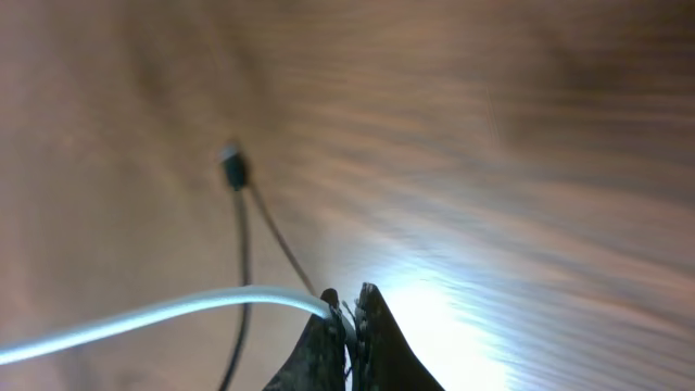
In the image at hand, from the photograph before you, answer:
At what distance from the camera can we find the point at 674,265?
0.14 metres

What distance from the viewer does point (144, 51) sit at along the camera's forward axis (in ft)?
0.90

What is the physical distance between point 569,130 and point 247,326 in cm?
22.9

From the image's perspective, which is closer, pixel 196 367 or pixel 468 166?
pixel 468 166

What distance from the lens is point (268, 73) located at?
0.22 meters

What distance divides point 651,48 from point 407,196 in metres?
0.11

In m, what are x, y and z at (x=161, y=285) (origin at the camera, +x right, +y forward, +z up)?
(-0.154, 0.295, -0.077)

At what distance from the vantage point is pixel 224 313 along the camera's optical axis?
10.29 inches

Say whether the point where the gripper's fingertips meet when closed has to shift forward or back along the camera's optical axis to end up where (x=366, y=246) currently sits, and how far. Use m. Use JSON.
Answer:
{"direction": "forward", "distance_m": 0.104}

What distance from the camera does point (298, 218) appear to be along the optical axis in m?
0.22

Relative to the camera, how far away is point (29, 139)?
1.257 feet

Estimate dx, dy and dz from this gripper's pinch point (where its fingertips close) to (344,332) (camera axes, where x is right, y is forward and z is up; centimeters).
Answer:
(0.0, -2.6, 0.8)

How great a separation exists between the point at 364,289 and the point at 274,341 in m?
0.08

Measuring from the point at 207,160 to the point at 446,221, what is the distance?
0.17 meters

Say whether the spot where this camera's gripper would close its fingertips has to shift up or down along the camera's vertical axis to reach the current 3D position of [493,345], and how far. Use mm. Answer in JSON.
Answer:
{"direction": "down", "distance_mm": 39}

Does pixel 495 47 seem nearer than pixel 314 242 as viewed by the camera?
Yes

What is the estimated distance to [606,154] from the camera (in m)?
0.14

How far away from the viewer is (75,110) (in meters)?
0.33

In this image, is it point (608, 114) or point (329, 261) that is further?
point (329, 261)

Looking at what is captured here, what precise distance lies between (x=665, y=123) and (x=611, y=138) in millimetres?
17

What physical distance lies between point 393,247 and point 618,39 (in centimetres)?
13.2

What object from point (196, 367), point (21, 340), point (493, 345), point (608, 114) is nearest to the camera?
point (608, 114)

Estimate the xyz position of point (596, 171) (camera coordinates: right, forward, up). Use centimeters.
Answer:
(10.4, 14.4, 0.9)

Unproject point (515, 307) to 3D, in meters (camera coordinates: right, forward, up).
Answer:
(0.080, 0.165, -0.054)

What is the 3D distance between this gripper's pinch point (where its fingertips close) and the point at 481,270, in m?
0.10

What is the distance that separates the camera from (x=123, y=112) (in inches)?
11.65

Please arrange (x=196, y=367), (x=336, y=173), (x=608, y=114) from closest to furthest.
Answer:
(x=608, y=114), (x=336, y=173), (x=196, y=367)
